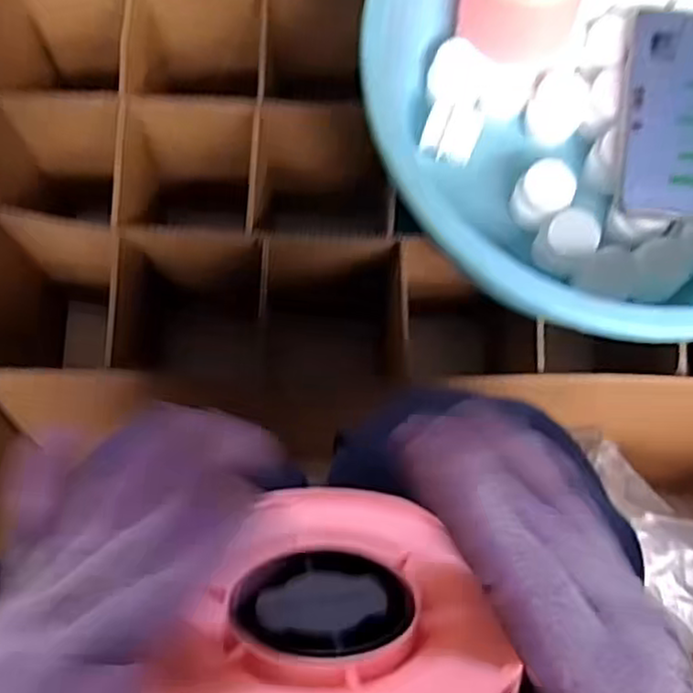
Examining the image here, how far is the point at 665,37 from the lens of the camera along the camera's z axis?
0.586 m

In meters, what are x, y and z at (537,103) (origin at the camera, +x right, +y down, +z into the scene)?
(0.150, -0.185, 0.616)

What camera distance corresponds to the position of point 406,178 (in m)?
0.461

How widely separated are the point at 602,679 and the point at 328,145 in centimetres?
60.0

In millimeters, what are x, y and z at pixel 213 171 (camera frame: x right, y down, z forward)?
(-121, -147, 659)

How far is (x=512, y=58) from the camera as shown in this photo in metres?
0.584

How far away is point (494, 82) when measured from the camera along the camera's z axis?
0.600 meters

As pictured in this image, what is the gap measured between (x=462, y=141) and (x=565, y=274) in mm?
135

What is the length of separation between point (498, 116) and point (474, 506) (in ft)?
1.553

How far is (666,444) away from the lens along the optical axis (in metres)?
0.651

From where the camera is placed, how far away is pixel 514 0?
1.844 feet

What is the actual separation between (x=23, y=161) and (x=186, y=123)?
0.147 metres

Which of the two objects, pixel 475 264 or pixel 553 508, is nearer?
pixel 553 508

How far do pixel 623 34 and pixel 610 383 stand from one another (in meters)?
0.273

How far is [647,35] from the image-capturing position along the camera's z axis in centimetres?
58.6

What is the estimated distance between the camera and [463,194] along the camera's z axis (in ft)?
1.951

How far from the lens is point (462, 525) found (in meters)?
0.199

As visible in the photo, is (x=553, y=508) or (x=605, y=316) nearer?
(x=553, y=508)

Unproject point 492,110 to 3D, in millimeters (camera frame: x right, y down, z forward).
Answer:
(113, -178, 608)

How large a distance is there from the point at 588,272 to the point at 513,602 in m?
0.413
